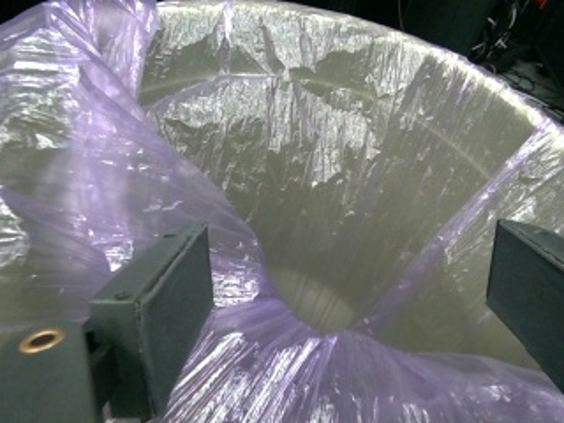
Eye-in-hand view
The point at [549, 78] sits 1.73 metres from the camera.
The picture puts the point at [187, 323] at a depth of 0.08 metres.
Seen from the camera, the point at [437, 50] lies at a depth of 0.15 metres.
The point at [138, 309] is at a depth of 0.06 metres.
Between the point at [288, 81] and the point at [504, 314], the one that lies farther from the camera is the point at [288, 81].
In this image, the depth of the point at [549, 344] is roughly 0.07 metres.
